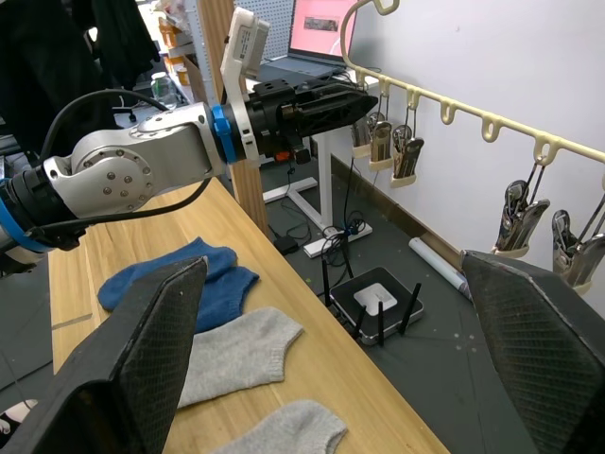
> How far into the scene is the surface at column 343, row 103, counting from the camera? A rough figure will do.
309 mm.
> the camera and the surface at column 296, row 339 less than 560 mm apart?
Yes.
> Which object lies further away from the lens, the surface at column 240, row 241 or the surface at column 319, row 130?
The surface at column 240, row 241.
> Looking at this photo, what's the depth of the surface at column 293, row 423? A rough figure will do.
355 mm.
